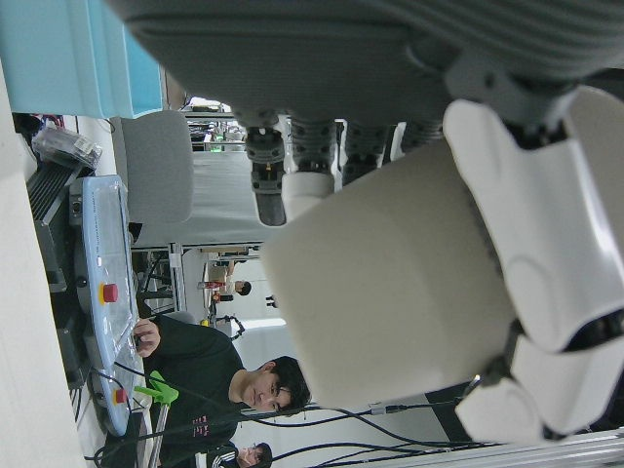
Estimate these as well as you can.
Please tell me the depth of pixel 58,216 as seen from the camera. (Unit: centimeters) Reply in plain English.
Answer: From the lens, pixel 58,216 is about 61.9 centimeters away.
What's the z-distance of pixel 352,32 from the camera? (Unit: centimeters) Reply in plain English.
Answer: The estimated depth of pixel 352,32 from the camera is 7.6 centimeters.
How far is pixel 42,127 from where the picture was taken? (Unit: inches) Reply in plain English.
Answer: Measured from the camera, pixel 42,127 is 27.3 inches away.
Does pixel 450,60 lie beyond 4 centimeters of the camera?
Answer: Yes.
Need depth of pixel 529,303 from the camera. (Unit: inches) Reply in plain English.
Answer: The estimated depth of pixel 529,303 from the camera is 3.2 inches.
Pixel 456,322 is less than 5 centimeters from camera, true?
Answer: No.
